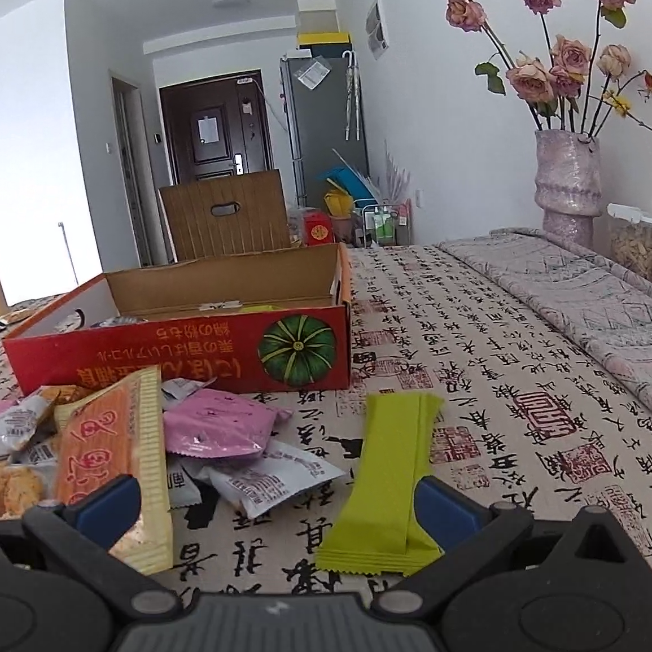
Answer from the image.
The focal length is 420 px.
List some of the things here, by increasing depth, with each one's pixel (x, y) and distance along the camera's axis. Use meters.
1. white snack packet: [255, 486]; 0.208 m
2. white snack packet: [183, 492]; 0.231 m
3. pink snack packet: [209, 423]; 0.239 m
4. orange snack packet: [117, 430]; 0.243 m
5. white snack packet: [174, 391]; 0.287 m
6. red cardboard box: [278, 320]; 0.295 m
7. brown wooden chair: [245, 213]; 1.239 m
8. red cardboard box: [318, 225]; 1.917 m
9. gray refrigerator: [316, 117]; 2.585 m

